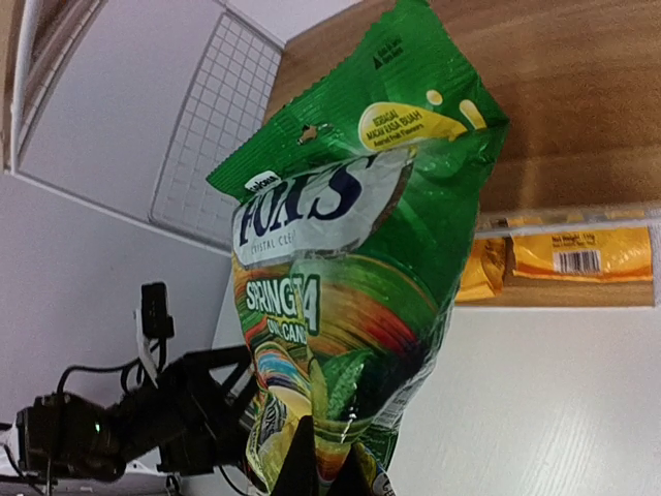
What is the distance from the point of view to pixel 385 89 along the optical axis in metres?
0.100

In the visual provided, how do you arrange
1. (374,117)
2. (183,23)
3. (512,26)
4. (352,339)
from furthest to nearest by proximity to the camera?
(183,23) → (512,26) → (374,117) → (352,339)

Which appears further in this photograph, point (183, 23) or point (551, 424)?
point (551, 424)

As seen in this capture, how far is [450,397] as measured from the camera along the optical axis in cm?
35.2

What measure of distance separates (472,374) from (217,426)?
262mm

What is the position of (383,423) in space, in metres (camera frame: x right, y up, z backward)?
(0.017, -0.049, -0.091)

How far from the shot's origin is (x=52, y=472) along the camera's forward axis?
199mm

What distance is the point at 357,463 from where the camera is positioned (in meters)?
0.067

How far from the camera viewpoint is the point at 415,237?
0.082 metres

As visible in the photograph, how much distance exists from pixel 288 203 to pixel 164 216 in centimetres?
13.9

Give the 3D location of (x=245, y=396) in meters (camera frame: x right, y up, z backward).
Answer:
(-0.064, -0.122, -0.273)

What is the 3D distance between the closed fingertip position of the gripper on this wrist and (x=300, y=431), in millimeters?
16

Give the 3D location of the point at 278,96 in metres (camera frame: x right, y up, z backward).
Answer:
(-0.037, 0.126, -0.274)

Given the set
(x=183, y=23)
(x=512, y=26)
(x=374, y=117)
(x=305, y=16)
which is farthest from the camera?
(x=305, y=16)

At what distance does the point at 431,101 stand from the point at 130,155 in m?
0.184

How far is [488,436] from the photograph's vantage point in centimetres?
31.0

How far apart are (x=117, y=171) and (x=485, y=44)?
0.222 meters

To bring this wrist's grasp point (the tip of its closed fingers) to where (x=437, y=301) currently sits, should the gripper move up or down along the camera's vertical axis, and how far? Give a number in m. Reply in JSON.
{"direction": "up", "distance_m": 0.040}

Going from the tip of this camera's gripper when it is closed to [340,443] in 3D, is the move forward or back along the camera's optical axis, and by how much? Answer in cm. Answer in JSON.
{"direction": "back", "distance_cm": 2.5}

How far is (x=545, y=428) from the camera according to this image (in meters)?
0.274

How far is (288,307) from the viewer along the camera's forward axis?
98mm

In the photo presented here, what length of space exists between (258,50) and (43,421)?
0.353 metres

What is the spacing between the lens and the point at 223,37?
247 mm

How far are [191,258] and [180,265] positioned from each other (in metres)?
0.026

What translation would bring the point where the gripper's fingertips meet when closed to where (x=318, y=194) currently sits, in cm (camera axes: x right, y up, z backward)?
(-0.1, 6.8, -1.0)

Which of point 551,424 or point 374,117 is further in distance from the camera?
point 551,424

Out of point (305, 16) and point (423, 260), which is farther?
point (305, 16)
